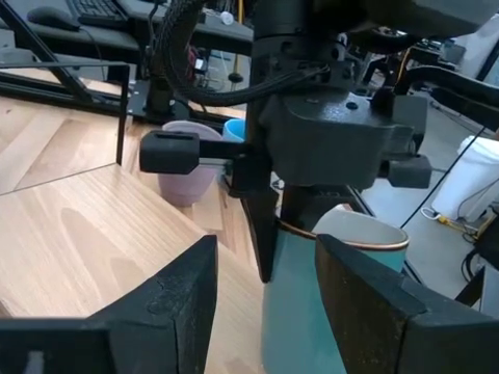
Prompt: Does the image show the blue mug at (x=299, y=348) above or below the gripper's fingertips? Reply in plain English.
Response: The blue mug at (x=299, y=348) appears below the gripper's fingertips in the image.

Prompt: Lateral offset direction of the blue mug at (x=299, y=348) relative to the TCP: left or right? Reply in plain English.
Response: The side of the gripper that the blue mug at (x=299, y=348) is on is the right.

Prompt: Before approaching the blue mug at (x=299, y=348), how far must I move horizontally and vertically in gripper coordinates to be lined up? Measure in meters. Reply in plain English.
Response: To line the gripper up with the blue mug at (x=299, y=348) in its own frame, it should move 0.033m right and 0.133m down.

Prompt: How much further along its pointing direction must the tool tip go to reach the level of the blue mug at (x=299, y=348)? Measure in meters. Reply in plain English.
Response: The forward distance from the fingertips along the gripper's pointing direction to the blue mug at (x=299, y=348) is 0.086m.

